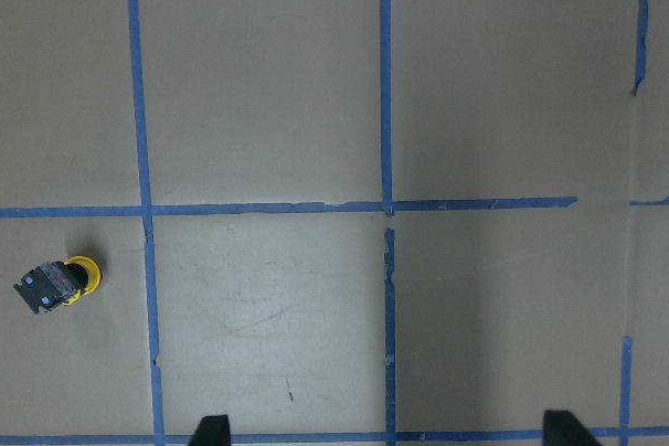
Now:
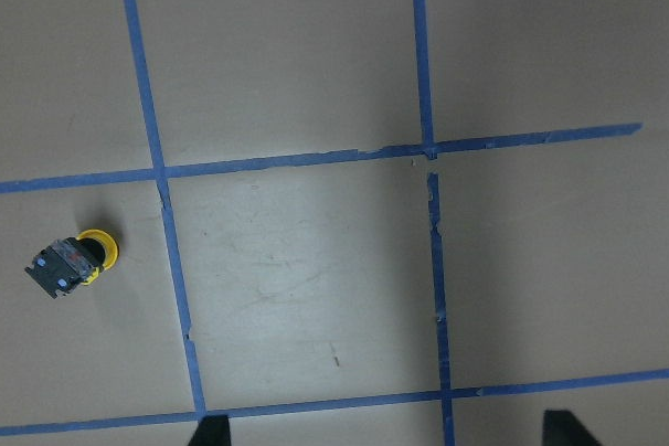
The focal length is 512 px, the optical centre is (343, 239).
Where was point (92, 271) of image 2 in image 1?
[73, 292]
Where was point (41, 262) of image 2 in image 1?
[29, 280]
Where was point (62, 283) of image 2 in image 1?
[45, 300]
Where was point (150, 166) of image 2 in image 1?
[139, 203]
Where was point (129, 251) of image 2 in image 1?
[111, 278]
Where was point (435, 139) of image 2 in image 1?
[393, 198]
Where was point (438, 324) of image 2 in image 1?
[387, 367]
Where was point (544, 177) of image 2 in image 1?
[489, 239]
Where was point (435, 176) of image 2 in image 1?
[392, 231]
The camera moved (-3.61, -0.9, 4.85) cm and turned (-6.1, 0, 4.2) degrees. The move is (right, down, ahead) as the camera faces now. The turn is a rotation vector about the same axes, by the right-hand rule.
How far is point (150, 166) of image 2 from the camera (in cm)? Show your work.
In image 1: (139, 203)
Lens distortion: small
With the camera's turn undone = (139, 203) rotated by (6.1, 0, -4.2) degrees = (132, 163)
Shift in x = 132 - 150 = -18 px
Pixels from centre = 132 - 343 = -211 px
Depth = (focal length * move right - pixels from centre * move ahead) / shift = (512 * (-3.61) - (-211) * 4.85) / (-18) = (-1848.32 - (-1023.35)) / (-18) = -824.97 / (-18) = 45.8 cm
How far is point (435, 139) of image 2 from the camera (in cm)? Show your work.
In image 1: (393, 198)
Lens distortion: small
With the camera's turn undone = (393, 198) rotated by (6.1, 0, -4.2) degrees = (389, 139)
Shift in x = 389 - 435 = -46 px
Pixels from centre = 389 - 343 = 46 px
Depth = (focal length * move right - pixels from centre * move ahead) / shift = (512 * (-3.61) - 46 * 4.85) / (-46) = (-1848.32 - 223.1) / (-46) = -2071.42 / (-46) = 45.0 cm
